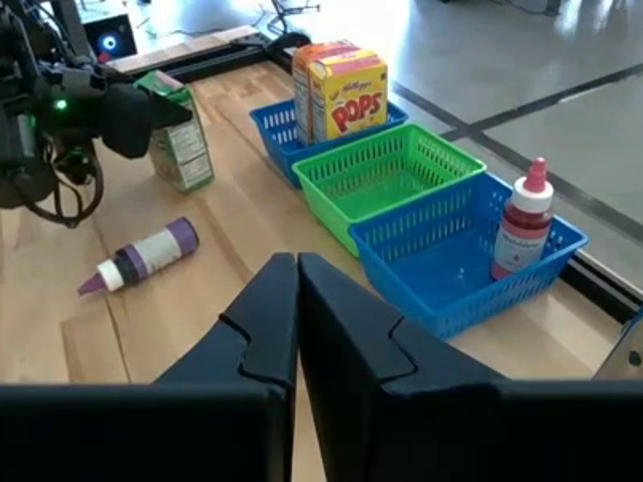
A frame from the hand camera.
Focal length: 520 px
In this photo, the way the bottle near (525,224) must go, left or right, to reach the box near (345,75) is left.
If the red cap near (536,173) were picked up and set down at the box near (345,75), it would have traveled across the image to the left.
The answer for where the red cap near (536,173) is vertically in the image relative to the box near (345,75) is down.
The answer for where the box near (345,75) is vertically in the image relative to the bottle is up.
